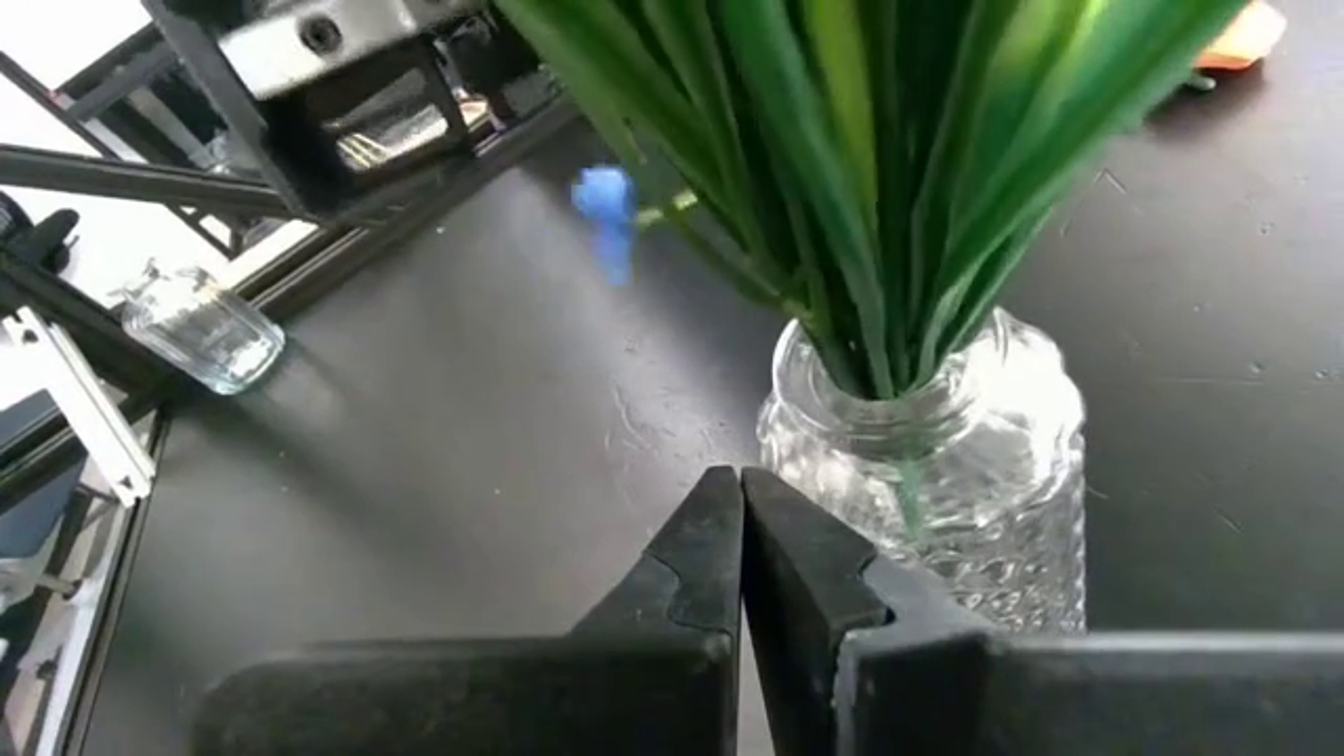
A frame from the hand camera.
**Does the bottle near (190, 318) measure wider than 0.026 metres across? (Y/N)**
Y

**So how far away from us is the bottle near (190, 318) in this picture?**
45.0 centimetres

